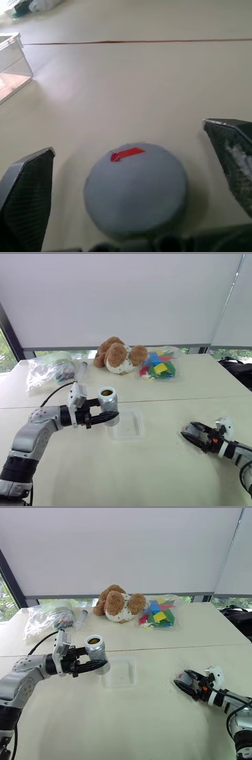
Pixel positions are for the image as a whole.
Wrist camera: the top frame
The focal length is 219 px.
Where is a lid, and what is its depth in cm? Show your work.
Pixel: (136, 187)
Endpoints: (84, 198), (187, 181)
Span in pixels = √((187 - 84)² + (198 - 181)²) = 104 px
Real span ≈ 4.3 cm
Depth = focal length × real span / span in pixels = 219 × 4.3 / 104 = 9.1 cm
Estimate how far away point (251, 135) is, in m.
0.068
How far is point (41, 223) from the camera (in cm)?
7.6
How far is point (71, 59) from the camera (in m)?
0.247
